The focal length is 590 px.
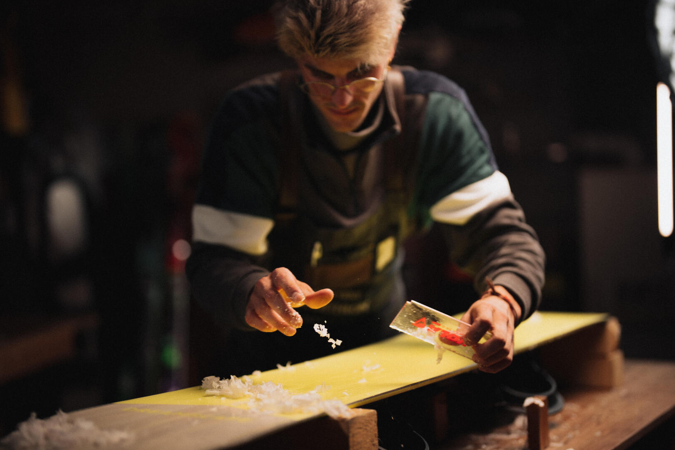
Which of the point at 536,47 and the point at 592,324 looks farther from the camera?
the point at 536,47

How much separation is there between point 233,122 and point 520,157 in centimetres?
327

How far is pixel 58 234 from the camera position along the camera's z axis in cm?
422

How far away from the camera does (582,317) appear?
1873 mm

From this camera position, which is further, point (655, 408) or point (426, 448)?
point (655, 408)

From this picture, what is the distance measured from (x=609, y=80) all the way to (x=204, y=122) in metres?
3.13

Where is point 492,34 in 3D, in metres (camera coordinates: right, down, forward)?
(1.01, -1.24, 3.91)

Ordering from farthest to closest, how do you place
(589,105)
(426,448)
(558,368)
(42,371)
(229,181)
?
(589,105) → (42,371) → (558,368) → (229,181) → (426,448)

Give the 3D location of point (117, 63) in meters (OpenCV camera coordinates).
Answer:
(-1.86, -1.37, 5.02)

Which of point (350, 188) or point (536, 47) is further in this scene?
point (536, 47)

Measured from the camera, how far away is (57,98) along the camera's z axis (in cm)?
490

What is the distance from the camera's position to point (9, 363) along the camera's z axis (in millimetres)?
2452

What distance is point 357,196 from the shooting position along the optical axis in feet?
5.41

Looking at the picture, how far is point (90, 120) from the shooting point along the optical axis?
16.4 ft

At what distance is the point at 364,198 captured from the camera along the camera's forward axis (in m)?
1.66

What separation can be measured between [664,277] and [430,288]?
5.06 feet

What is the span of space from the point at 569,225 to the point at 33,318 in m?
3.53

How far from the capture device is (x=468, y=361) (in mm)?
1312

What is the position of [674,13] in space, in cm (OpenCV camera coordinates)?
(79, -50, 142)

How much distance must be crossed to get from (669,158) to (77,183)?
3905 mm

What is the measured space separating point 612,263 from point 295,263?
2.59 meters

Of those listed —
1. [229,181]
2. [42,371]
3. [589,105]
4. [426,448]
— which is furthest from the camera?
[589,105]

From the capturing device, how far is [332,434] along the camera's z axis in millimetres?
951
